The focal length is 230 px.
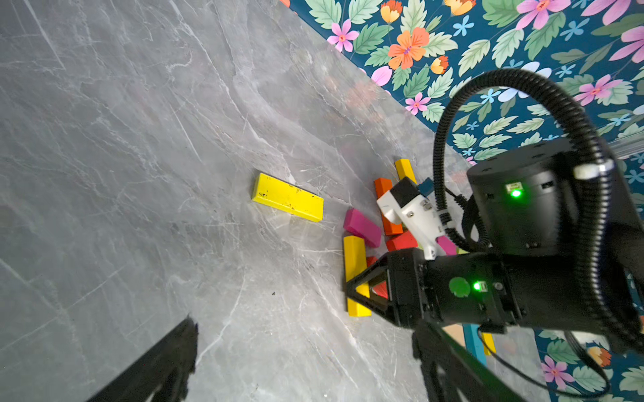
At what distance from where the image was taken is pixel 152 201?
0.20 metres

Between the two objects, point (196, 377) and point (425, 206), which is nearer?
point (196, 377)

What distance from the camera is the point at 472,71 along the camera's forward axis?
474 millimetres

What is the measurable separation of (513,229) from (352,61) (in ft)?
1.52

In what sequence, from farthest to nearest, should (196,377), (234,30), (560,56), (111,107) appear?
(560,56) → (234,30) → (111,107) → (196,377)

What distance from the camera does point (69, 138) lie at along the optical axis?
0.18 metres

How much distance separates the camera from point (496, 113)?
1.783ft

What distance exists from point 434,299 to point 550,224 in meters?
0.10

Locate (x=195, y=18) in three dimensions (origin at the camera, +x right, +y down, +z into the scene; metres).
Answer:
(-0.147, -0.218, 0.285)

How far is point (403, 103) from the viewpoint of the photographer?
0.56m

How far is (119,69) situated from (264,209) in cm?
18.8

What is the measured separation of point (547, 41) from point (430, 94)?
19.7cm

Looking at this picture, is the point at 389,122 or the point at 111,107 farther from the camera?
the point at 389,122

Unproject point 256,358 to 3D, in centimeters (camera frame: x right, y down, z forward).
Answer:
(-5.1, 13.6, 20.8)

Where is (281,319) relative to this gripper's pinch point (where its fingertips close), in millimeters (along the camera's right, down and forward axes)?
(-31, 62, 135)

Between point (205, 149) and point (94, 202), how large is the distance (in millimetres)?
101

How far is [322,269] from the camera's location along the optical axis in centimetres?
27.5

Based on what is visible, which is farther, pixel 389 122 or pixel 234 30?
pixel 389 122

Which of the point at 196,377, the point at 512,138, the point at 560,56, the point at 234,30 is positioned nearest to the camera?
the point at 196,377

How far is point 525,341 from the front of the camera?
52.7 cm

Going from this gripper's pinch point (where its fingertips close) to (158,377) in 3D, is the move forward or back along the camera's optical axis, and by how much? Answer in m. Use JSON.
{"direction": "back", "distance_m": 0.026}

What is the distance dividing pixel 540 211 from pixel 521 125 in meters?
0.61

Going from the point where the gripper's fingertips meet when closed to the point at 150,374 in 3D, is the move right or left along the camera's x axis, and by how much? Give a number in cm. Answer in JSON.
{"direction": "left", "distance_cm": 4.8}

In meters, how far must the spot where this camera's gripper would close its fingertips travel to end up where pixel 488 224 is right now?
0.14

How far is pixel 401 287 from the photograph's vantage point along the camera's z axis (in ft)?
0.67

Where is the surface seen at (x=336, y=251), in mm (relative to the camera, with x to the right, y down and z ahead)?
(32, 61, 295)

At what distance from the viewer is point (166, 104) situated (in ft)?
0.76
